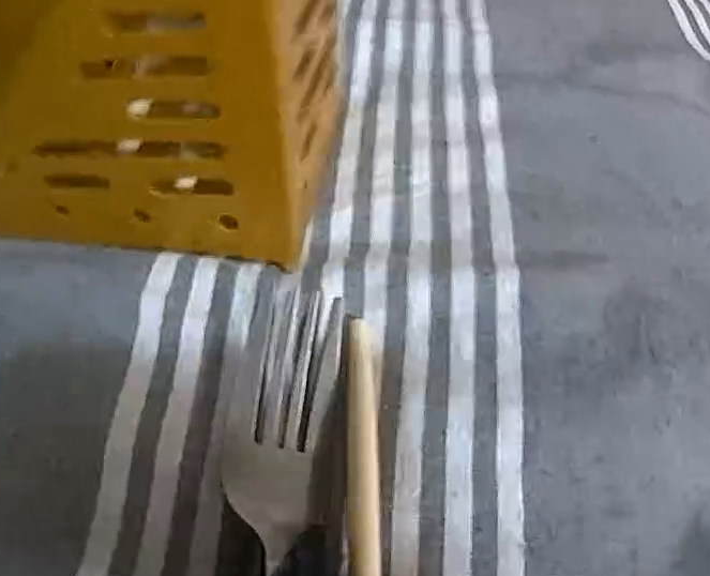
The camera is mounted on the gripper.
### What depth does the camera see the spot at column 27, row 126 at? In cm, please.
13.4

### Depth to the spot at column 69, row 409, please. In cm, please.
12.9

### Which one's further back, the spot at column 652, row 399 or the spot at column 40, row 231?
spot at column 40, row 231

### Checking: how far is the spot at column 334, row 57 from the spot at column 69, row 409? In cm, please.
11.1

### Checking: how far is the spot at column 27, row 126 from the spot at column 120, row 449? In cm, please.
7.6

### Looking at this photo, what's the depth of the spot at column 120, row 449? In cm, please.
12.3

